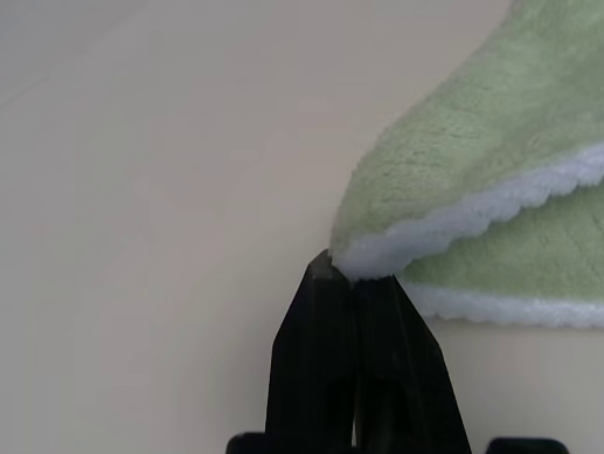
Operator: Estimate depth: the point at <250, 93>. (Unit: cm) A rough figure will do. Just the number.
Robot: 29
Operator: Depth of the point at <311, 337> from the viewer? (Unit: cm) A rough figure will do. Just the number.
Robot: 8
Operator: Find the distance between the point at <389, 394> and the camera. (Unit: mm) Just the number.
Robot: 73
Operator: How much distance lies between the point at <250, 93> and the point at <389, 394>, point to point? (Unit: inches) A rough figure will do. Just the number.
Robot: 10
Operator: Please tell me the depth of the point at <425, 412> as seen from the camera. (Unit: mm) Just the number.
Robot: 68
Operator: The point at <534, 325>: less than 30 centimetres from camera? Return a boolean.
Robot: true
